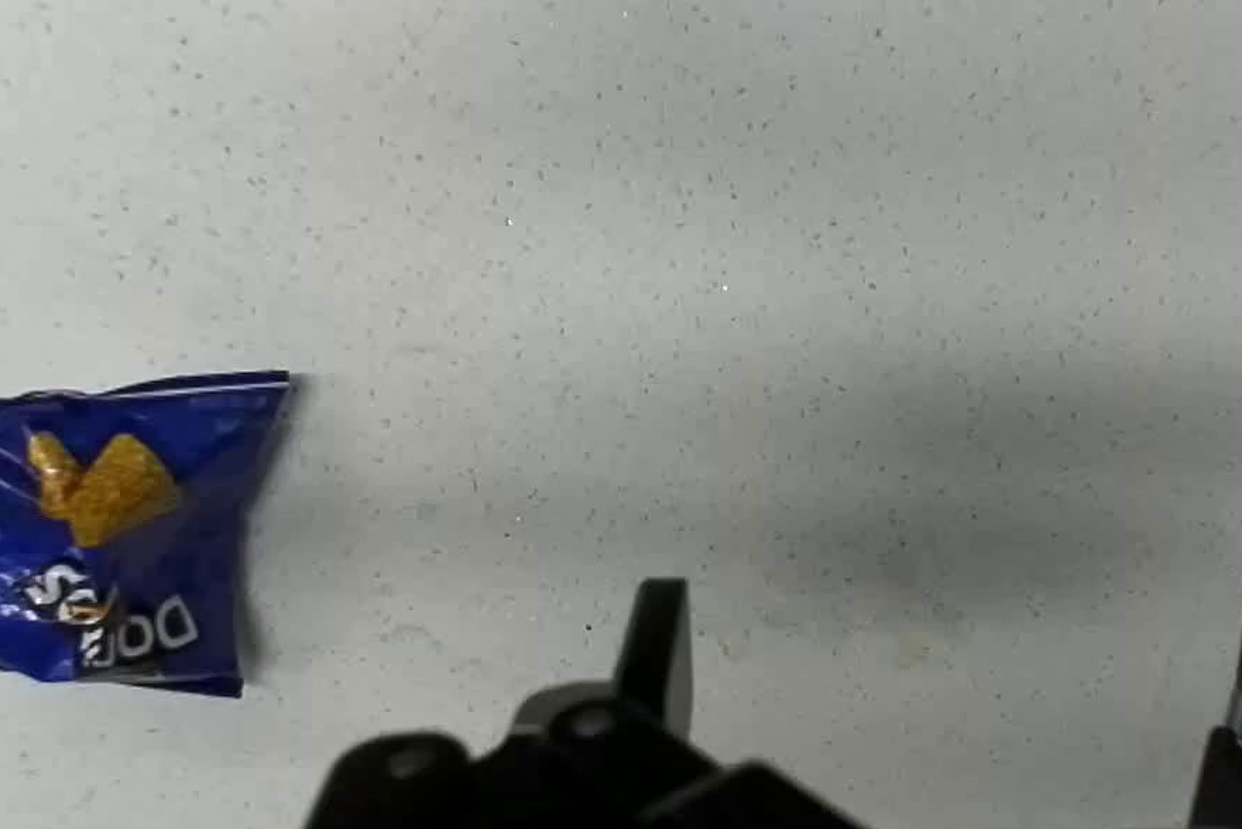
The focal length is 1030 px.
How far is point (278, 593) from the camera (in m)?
0.455
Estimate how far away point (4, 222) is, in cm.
38.8
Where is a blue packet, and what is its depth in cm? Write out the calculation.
Pixel: (76, 591)
Endpoints: (53, 682), (76, 393)
Apparent size = sqrt((76 - 53)^2 + (682 - 393)^2) = 290 px
Actual size ≈ 10.8 cm
Distance from the camera = focal length * actual size / apparent size = 1030 * 10.8 / 290 = 38.4 cm
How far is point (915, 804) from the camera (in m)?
0.539
